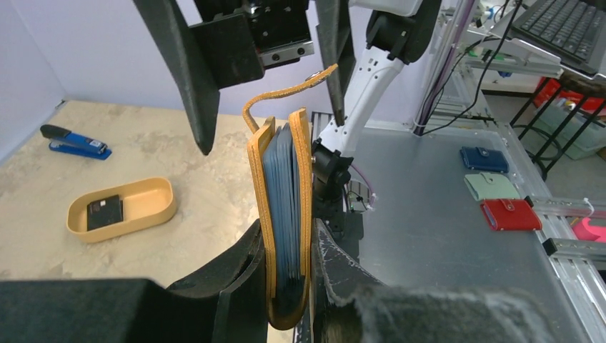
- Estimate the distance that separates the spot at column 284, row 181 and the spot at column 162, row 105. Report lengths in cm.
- Somewhere around 91.7 centimetres.
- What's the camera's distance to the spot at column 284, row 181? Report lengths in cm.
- 10.5 centimetres from the camera.
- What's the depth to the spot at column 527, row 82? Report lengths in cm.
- That's 228.4 centimetres.
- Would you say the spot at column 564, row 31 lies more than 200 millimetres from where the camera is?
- Yep.
